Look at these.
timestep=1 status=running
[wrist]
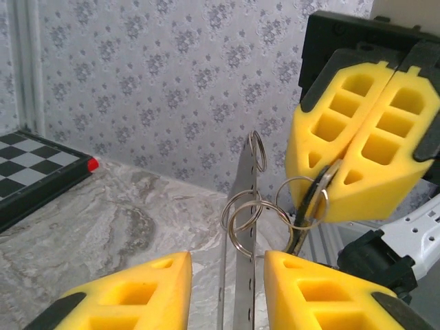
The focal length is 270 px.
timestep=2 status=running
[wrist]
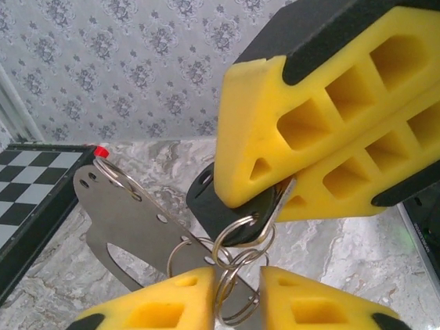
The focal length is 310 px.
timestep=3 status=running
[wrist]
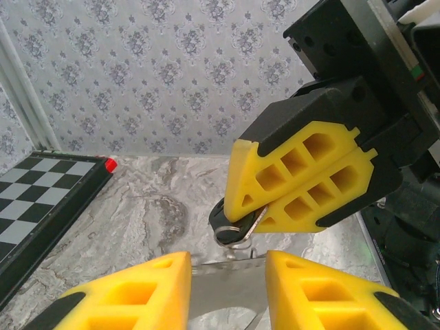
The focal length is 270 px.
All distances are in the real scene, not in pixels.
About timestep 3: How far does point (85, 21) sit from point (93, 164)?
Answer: 29.4 centimeters
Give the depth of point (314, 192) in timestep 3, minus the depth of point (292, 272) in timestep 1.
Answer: 4.7 centimeters
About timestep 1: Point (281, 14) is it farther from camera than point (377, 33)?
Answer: Yes
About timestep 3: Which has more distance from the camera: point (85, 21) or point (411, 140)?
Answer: Point (85, 21)
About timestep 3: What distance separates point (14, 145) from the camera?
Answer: 64.6 centimeters
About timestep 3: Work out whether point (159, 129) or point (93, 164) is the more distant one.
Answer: Point (159, 129)
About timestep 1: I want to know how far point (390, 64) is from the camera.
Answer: 10.8 centimeters
